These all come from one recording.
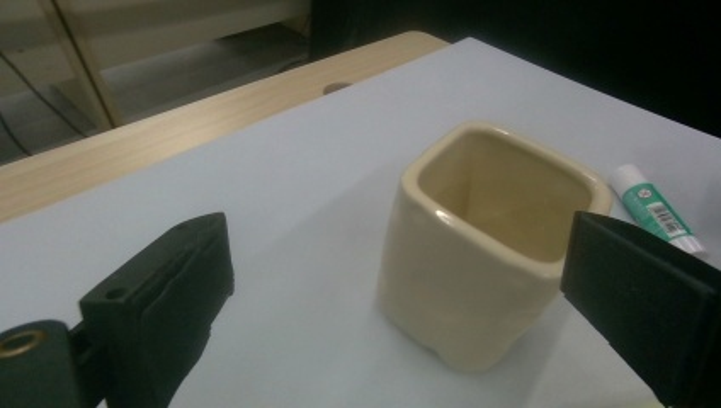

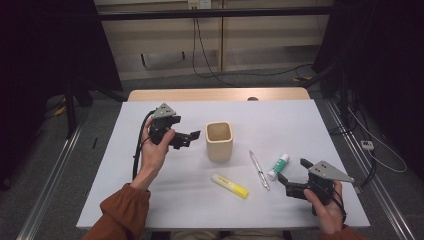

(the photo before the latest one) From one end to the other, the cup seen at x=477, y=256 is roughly 12.4 centimeters.
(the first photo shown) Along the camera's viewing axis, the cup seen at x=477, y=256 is 14.4 centimeters out.
